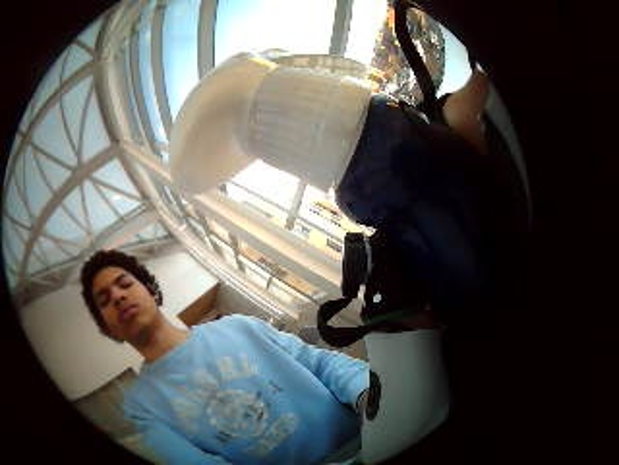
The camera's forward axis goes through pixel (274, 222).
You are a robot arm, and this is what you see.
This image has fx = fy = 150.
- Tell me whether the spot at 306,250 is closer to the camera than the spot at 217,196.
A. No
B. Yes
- B
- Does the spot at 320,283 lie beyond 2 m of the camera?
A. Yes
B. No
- B
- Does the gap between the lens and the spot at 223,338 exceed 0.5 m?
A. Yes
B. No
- B
